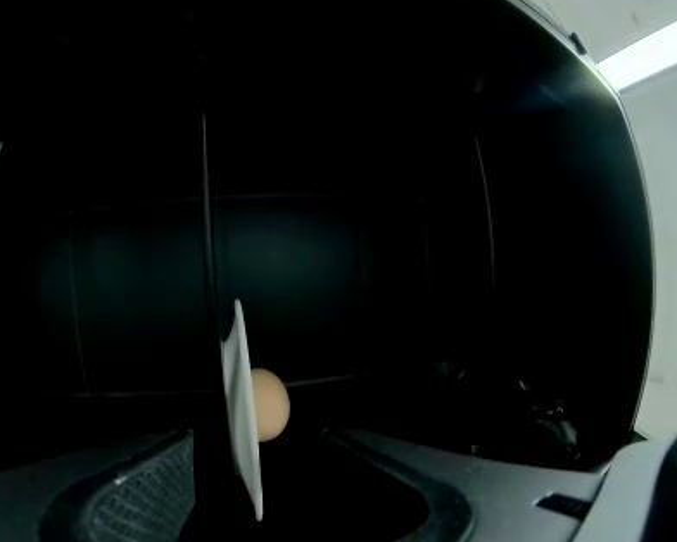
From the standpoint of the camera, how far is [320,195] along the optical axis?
0.359m

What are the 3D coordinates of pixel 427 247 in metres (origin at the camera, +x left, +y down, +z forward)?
(-0.141, -0.037, 0.426)

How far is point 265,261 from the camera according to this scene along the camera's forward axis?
32.8 centimetres

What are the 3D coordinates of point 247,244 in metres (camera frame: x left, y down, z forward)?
(0.114, -0.036, 0.319)

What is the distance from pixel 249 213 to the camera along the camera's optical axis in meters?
0.321

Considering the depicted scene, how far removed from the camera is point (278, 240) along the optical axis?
0.336 m

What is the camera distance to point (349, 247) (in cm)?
37.6

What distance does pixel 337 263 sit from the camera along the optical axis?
1.208ft

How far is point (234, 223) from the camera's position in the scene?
31.3 cm

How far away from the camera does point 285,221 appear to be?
339 mm

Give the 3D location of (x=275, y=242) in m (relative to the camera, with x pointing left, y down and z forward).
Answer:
(0.081, -0.038, 0.334)

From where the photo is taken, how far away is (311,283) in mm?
353
